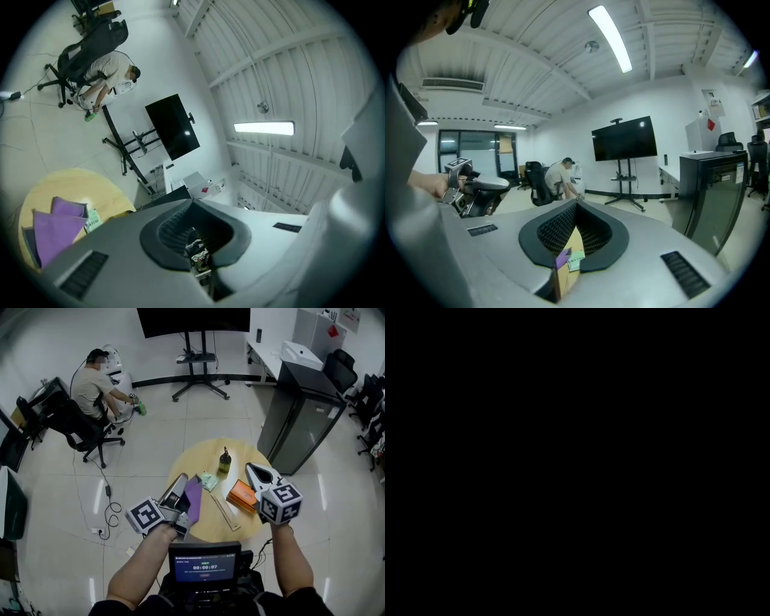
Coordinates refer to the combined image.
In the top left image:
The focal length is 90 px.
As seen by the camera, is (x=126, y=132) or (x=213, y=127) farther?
(x=213, y=127)

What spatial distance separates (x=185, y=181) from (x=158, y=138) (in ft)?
7.070

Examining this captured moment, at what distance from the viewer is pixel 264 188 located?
364.4 centimetres

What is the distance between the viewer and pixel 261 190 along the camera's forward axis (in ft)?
12.605

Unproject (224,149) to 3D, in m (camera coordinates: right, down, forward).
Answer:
(1.616, -0.159, 4.641)

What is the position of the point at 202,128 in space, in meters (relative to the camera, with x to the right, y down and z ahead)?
(0.368, -1.068, 3.919)

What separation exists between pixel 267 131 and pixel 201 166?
3.112 meters

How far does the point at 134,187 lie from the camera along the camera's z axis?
2.526m

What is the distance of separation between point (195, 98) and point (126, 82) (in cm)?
278.0

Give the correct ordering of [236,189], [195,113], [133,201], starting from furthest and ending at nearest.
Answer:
1. [236,189]
2. [195,113]
3. [133,201]

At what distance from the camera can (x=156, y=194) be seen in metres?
3.442

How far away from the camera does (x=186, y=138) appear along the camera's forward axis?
2.970 meters

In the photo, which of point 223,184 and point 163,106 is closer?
point 163,106

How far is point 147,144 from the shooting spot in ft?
9.127

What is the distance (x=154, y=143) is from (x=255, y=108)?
3750mm

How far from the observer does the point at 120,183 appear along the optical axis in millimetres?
1975

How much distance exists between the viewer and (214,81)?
3.086m
